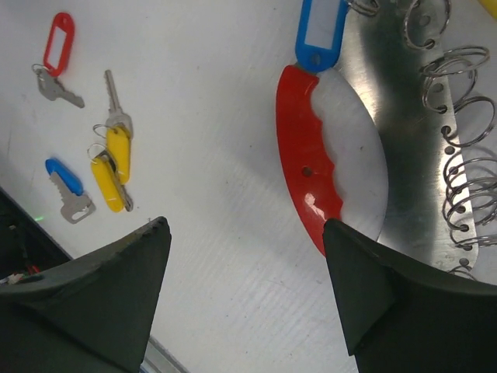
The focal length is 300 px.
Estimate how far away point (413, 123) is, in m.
0.149
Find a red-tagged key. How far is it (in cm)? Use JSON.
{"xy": [59, 44], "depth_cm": 23.7}
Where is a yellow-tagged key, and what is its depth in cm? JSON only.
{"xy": [118, 135], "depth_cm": 23.0}
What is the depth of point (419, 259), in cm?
16.5
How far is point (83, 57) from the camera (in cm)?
23.1
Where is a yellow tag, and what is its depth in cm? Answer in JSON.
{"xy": [102, 171], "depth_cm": 24.6}
